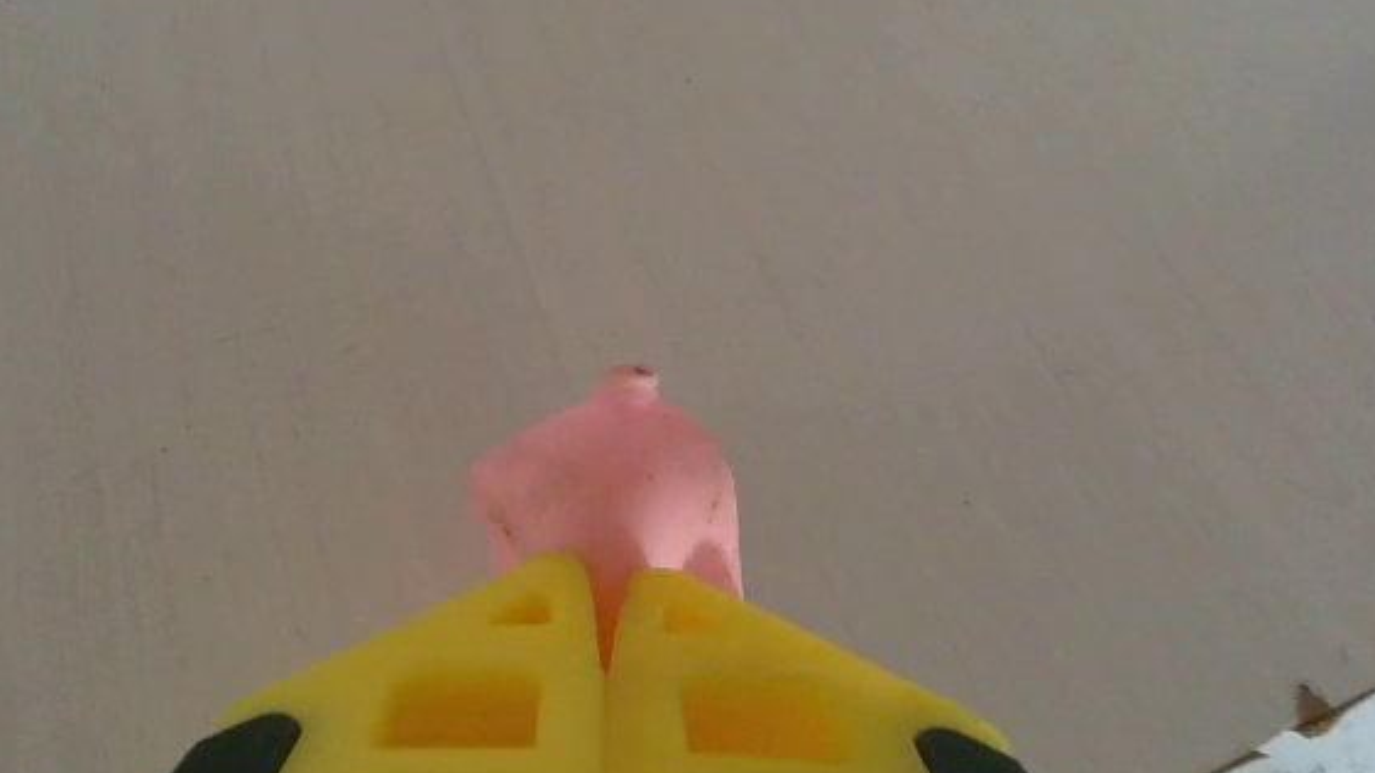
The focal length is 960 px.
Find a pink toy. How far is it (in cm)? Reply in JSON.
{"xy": [610, 492], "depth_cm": 10.1}
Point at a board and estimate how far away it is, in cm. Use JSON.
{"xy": [311, 231], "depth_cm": 14.8}
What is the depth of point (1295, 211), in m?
0.213
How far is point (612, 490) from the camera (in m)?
0.101
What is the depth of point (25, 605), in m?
0.111
